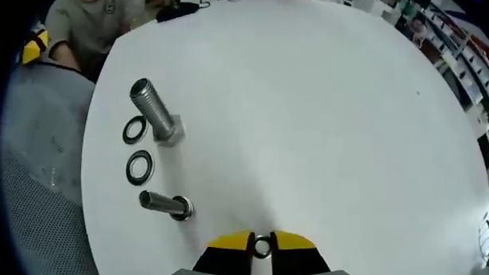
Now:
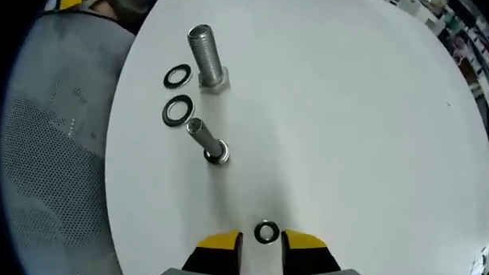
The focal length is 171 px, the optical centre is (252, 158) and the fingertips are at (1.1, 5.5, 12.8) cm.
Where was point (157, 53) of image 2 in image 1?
[115, 104]
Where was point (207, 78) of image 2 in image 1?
[159, 130]
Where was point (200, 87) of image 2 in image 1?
[155, 141]
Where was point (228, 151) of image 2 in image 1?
[191, 205]
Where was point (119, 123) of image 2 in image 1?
[90, 184]
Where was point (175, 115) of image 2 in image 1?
[138, 173]
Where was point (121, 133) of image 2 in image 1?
[92, 194]
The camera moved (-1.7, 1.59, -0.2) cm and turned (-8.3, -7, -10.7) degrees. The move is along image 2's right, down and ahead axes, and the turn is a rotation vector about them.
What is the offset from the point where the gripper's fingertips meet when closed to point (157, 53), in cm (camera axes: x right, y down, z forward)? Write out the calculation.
Same point in image 1: (115, 104)
Lens distortion: too large to triangulate
Depth ≈ 18.1 cm
Right of the camera ≈ -13.6 cm
Down from the camera ≈ -15.0 cm
From the fingertips = (right, down, depth) - fingertips = (-13.6, -15.0, 18.1) - (1.1, 5.5, 12.8) = (-14.7, -20.5, 5.3) cm
Between the fingers? no
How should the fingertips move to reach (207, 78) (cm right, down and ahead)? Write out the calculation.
Same point in image 1: (159, 130)
Lens distortion: too large to triangulate
Depth ≈ 13.5 cm
Right of the camera ≈ -4.0 cm
Down from the camera ≈ -7.1 cm
From the fingertips = (right, down, depth) - fingertips = (-4.0, -7.1, 13.5) - (1.1, 5.5, 12.8) = (-5.1, -12.6, 0.7) cm
Between the fingers? no
